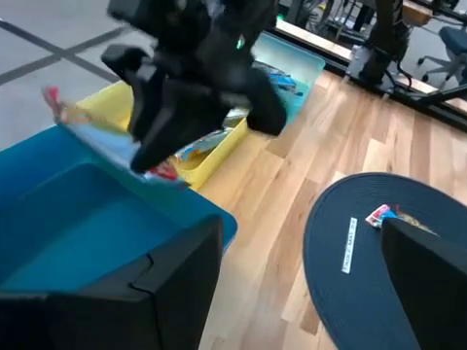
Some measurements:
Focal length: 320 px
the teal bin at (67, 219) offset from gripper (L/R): Left 0.261 metres.
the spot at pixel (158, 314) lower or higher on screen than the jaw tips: Lower.
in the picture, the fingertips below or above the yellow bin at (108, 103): Below.
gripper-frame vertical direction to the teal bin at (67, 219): Down.
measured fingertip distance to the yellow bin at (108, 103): 0.439 metres.
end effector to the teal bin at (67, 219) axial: 0.231 metres.
